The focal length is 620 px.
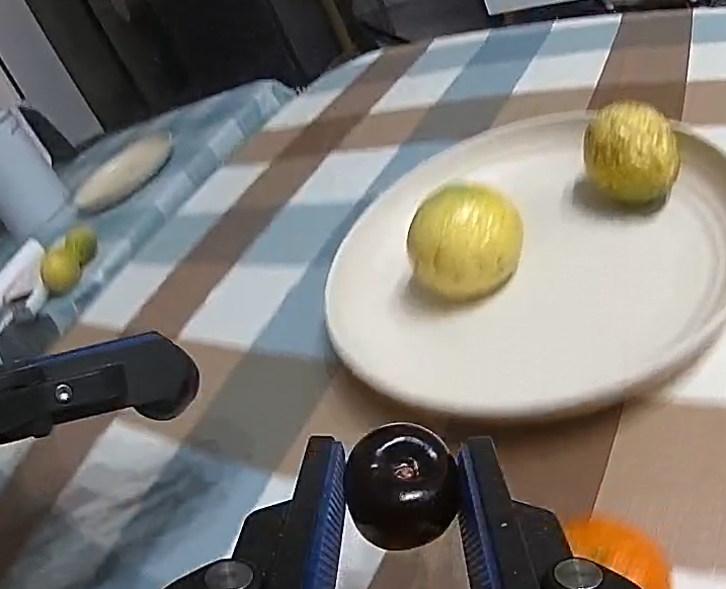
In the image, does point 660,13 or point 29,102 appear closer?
point 660,13

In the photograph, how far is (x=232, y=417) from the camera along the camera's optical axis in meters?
0.302

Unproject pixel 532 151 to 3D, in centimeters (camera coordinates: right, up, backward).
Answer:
(9.8, 8.4, -34.6)

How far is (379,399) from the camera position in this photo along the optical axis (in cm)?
27.1

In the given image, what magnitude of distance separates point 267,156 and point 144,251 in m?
0.139

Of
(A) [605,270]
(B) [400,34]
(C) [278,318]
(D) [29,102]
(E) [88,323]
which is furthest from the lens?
(D) [29,102]

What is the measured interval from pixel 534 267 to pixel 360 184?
6.95 inches

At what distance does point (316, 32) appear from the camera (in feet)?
7.279

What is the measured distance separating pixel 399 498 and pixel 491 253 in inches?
6.60

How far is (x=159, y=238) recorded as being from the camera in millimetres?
515

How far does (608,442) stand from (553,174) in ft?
0.572

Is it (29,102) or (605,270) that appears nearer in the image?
(605,270)

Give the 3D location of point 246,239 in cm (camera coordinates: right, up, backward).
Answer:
(-8.4, 4.0, -44.3)

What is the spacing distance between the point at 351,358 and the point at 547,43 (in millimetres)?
384

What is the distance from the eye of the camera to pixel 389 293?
0.310 m

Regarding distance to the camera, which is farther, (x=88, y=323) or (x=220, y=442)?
(x=88, y=323)

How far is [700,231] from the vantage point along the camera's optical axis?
0.256 m

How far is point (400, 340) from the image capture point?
0.285 m

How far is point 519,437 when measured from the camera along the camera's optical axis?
8.89 inches

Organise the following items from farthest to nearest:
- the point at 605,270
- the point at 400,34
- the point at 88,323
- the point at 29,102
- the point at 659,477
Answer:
the point at 29,102 → the point at 400,34 → the point at 88,323 → the point at 605,270 → the point at 659,477

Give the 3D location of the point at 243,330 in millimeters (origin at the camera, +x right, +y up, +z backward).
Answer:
(-69, -21, -356)

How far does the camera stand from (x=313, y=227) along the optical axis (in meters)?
0.413

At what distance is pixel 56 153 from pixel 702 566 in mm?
2104
